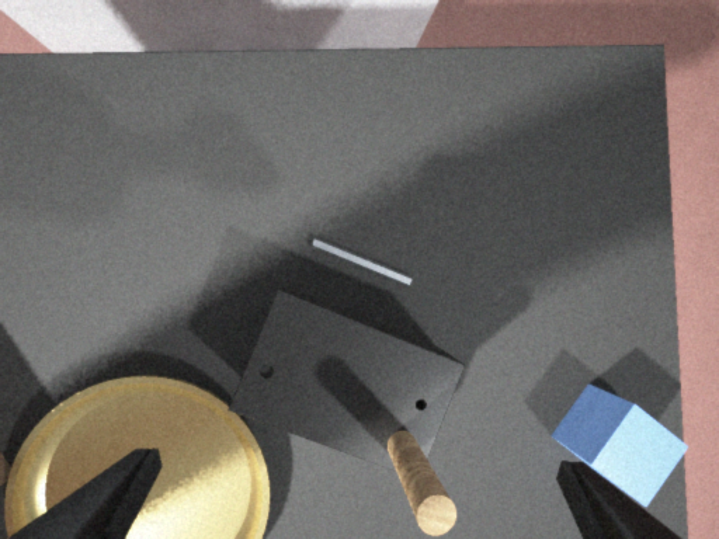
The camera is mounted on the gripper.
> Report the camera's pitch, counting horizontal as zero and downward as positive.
about 84°
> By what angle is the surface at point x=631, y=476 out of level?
about 0°
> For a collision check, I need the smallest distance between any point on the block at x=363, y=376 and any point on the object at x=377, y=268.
about 3 centimetres
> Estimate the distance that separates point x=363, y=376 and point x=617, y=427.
about 15 centimetres
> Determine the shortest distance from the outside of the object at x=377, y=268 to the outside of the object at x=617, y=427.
about 14 centimetres
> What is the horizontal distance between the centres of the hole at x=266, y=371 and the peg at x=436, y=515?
about 8 centimetres
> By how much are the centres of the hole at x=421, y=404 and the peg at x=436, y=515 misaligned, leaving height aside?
about 2 centimetres
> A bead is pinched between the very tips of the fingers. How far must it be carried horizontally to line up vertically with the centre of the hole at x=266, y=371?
about 3 centimetres
